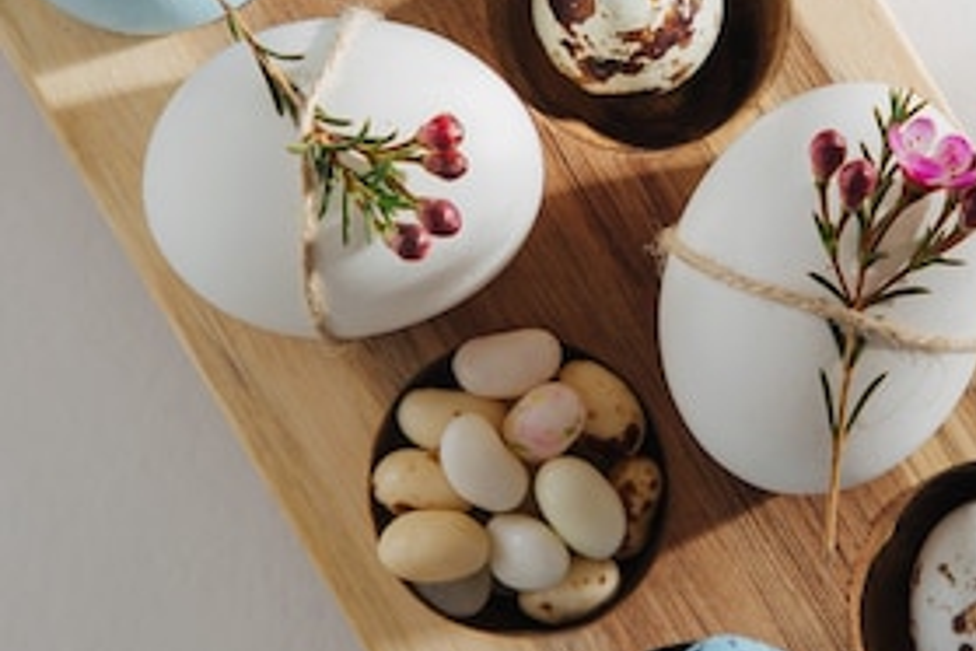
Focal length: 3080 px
the pink flower sprig at 886,239 camera distance:
41.2 centimeters
the pink flower sprig at 886,239 major axis length:
6.0 centimeters
spatial distance the white egg with twine at 799,313 to the pink flower sprig at 886,239:
1.6 centimeters
